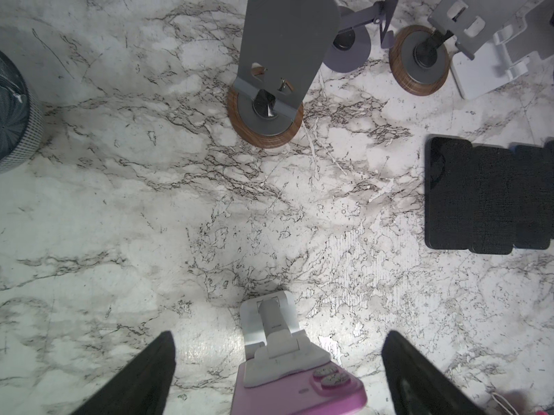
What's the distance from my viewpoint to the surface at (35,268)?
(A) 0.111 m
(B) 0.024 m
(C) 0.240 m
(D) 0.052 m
(C)
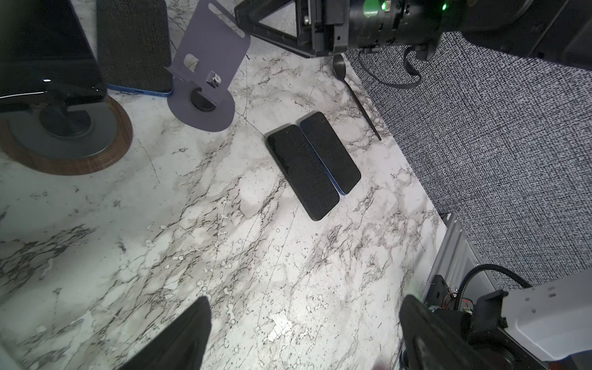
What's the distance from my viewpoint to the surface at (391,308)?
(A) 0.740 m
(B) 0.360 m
(B)
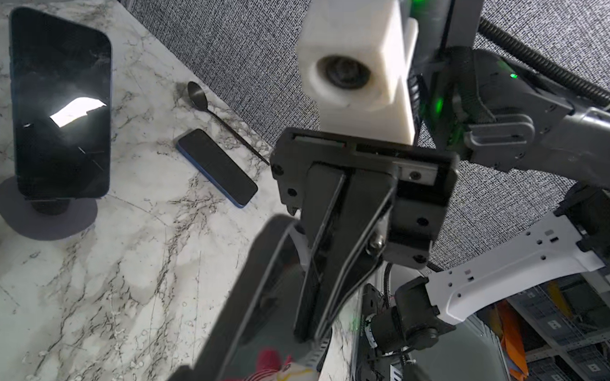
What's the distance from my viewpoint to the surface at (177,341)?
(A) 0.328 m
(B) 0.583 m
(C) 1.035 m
(A)
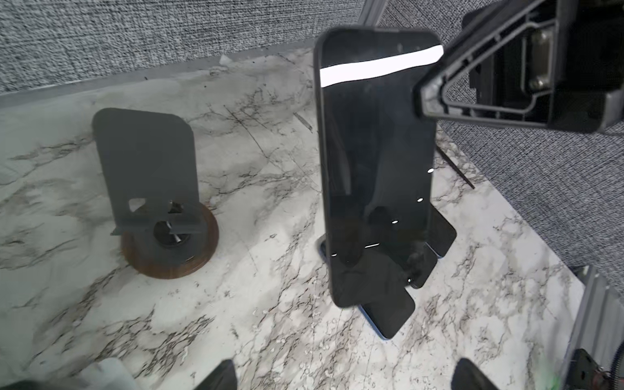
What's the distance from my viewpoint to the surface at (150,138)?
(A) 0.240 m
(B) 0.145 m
(A)
